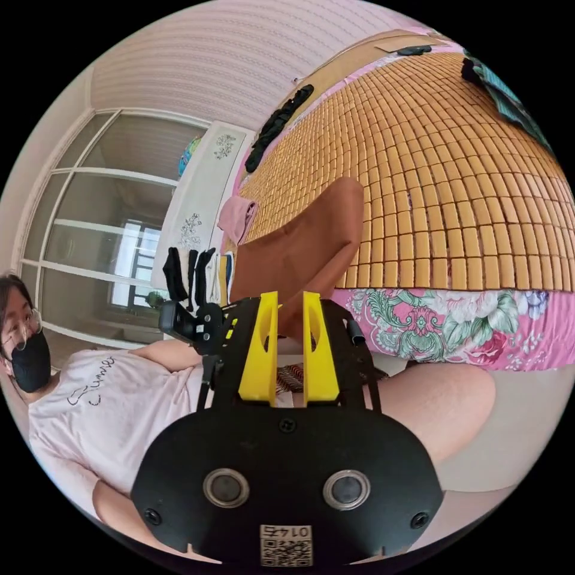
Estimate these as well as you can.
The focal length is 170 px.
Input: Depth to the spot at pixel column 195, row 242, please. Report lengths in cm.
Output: 117.8 centimeters
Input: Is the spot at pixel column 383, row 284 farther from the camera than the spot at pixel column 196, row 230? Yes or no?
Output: no
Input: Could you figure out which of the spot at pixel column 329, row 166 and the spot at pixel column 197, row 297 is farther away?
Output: the spot at pixel column 197, row 297
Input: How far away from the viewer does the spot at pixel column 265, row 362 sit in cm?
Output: 7.1 centimeters
